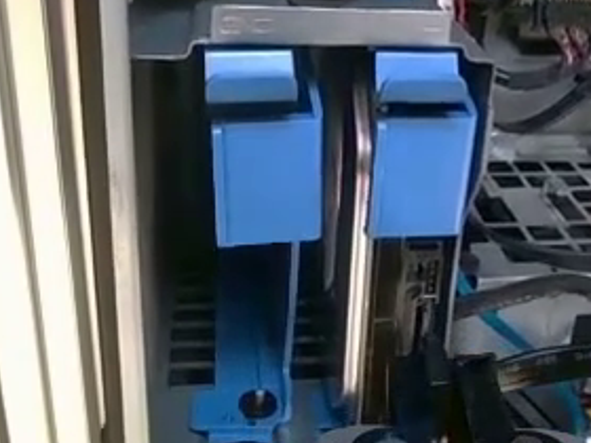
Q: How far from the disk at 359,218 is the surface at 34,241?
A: 0.203 metres
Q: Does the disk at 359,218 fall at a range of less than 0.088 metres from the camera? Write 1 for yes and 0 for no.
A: 0
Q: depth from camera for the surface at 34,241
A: 0.339 metres
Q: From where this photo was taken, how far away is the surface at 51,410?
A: 0.377 metres
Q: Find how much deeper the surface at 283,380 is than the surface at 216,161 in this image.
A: 0.073 metres
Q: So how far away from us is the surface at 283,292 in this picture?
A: 0.232 metres
